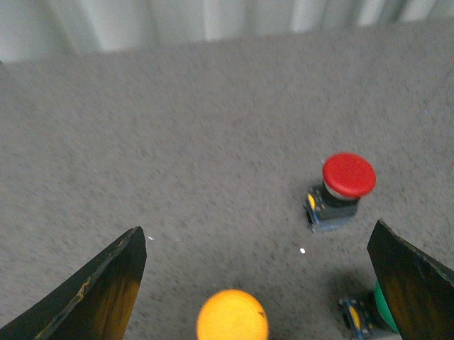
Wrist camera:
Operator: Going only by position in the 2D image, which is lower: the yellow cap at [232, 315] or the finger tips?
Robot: the yellow cap at [232, 315]
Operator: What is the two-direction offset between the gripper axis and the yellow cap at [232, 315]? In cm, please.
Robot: left 0.7 cm; down 7.6 cm
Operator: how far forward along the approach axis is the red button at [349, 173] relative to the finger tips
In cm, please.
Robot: 9.8 cm
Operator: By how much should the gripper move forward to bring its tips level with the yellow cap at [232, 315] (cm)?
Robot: 1.5 cm
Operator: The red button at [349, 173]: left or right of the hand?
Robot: right
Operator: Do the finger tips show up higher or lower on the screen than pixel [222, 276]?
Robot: higher
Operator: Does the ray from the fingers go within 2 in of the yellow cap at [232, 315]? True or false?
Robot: false
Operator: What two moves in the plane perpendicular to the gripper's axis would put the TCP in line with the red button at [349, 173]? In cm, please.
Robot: right 7.9 cm; down 3.5 cm
